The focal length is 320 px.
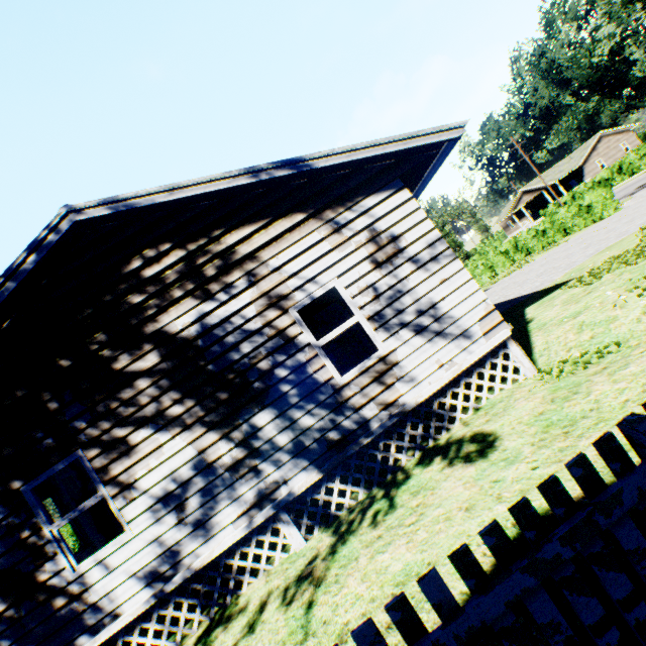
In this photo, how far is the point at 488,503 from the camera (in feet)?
11.8

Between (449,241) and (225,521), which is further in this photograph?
(449,241)

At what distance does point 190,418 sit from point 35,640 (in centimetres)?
381

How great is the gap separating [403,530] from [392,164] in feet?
19.6

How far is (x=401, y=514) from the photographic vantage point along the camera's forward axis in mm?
4355

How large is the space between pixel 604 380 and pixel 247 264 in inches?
220

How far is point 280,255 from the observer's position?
575 cm

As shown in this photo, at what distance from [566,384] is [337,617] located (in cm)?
436

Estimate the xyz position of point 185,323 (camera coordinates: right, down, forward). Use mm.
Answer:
(-2348, 9, 5504)

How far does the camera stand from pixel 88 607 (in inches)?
193

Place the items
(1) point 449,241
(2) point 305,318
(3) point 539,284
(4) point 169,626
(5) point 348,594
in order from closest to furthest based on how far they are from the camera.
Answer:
(5) point 348,594, (4) point 169,626, (3) point 539,284, (2) point 305,318, (1) point 449,241

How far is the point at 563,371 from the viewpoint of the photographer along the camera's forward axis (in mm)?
5195

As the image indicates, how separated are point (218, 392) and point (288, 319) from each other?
1.68 metres

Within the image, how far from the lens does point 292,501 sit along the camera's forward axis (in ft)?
17.5

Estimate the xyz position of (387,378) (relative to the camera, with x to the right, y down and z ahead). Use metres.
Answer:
(1.11, 0.95, 5.61)

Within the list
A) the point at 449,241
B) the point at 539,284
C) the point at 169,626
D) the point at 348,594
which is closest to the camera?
the point at 348,594

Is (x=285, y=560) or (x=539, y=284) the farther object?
(x=539, y=284)

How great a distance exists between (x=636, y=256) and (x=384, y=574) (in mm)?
8183

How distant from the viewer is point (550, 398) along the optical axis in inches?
184

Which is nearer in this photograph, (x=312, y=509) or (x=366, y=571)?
(x=366, y=571)

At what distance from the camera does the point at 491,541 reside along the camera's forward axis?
1.59 metres

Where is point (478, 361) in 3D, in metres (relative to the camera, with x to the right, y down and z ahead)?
(2.82, 0.70, 5.85)

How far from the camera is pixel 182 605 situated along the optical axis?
6191mm
